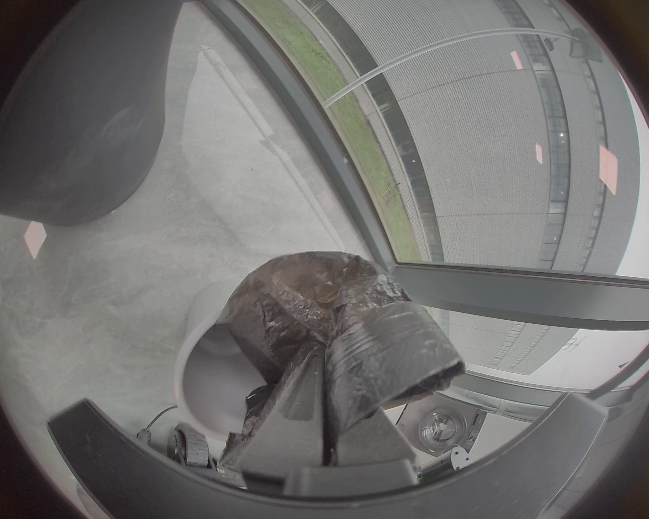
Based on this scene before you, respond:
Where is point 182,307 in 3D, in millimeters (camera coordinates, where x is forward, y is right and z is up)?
(294, -294, -98)

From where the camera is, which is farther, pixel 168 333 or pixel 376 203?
pixel 376 203

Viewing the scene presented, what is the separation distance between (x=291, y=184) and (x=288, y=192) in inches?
1.01

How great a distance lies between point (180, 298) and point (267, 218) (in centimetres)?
26.4

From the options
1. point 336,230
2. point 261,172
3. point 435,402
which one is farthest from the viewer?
point 435,402

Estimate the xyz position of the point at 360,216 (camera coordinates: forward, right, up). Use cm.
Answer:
(58.9, 12.3, 14.9)

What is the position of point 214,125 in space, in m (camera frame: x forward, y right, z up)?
(0.291, -0.247, 0.301)

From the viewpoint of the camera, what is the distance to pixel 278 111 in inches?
15.23

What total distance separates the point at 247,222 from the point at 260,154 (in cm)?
17.3

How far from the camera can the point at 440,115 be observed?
0.35 meters

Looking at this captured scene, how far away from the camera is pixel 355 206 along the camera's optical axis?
570 mm

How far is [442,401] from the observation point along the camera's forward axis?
4.187ft

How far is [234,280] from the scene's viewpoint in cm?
36.9

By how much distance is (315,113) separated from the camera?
42.6cm

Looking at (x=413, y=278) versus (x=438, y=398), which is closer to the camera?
(x=413, y=278)

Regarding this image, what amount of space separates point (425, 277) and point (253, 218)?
0.65 metres

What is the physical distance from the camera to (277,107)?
1.252ft

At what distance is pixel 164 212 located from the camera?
0.26 metres

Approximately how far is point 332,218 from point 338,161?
0.594 feet

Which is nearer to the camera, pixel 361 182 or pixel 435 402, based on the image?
pixel 361 182

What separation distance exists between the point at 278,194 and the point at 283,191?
0.052 ft

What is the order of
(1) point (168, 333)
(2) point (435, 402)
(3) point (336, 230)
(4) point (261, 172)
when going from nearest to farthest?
(1) point (168, 333)
(4) point (261, 172)
(3) point (336, 230)
(2) point (435, 402)

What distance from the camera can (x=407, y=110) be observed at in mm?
359
